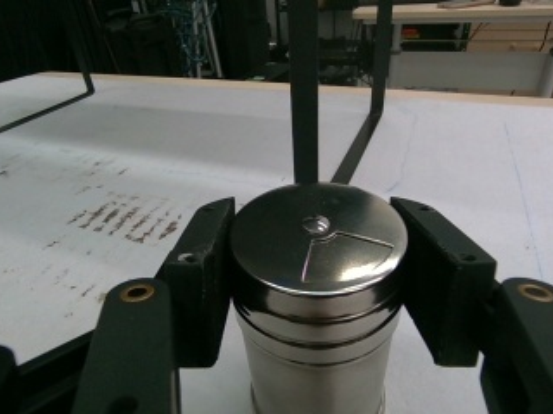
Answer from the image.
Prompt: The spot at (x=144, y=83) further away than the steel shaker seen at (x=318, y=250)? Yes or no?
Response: yes

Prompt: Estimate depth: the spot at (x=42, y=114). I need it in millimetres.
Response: 417 millimetres or so.

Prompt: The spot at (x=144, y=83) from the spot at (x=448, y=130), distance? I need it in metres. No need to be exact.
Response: Estimated: 0.38 metres.

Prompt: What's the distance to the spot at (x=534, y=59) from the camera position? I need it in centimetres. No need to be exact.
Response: I'd say 143 centimetres.

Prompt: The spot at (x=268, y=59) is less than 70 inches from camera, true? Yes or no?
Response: no

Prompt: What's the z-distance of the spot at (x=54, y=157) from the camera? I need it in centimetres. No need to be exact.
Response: 32 centimetres.

